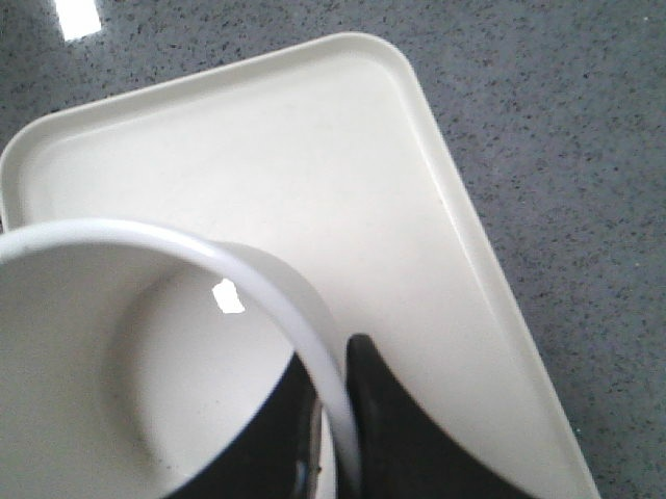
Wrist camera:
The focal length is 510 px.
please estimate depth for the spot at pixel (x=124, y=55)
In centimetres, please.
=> The spot at pixel (x=124, y=55) sits about 28.9 centimetres away.
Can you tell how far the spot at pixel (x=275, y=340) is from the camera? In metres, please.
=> About 0.182 metres from the camera.
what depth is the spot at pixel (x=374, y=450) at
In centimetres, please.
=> Somewhere near 7.1 centimetres.
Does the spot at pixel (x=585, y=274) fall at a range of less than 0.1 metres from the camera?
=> No.
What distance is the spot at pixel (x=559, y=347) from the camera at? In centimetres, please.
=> About 25.5 centimetres.
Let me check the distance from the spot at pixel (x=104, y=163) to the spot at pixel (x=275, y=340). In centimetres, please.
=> I'd say 15.2 centimetres.
